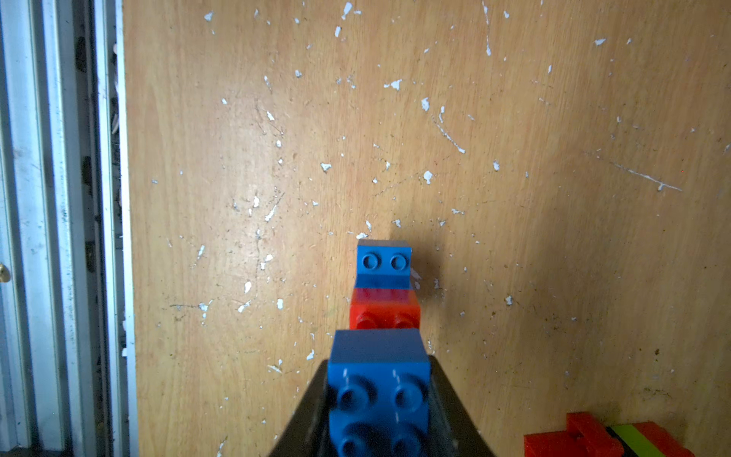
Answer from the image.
1. What is the distance between the camera and the spot at pixel column 200, row 237?
206 mm.
2. Using depth, how far is the spot at pixel column 211, row 32 from the spot at pixel column 428, row 373?
Looks like 241 mm.
3. Which one is less deep in the scene, the spot at pixel column 428, row 373 or the spot at pixel column 535, row 323?
The spot at pixel column 428, row 373 is closer.
4. quick q: the spot at pixel column 511, row 182 under 100 mm from the cam? (Y/N)
N.
5. Work out how far the spot at pixel column 211, row 32 is from the camera's viewpoint.
184 mm.
6. What distance separates the spot at pixel column 505, row 214 from the camera?
I'd say 200 mm.
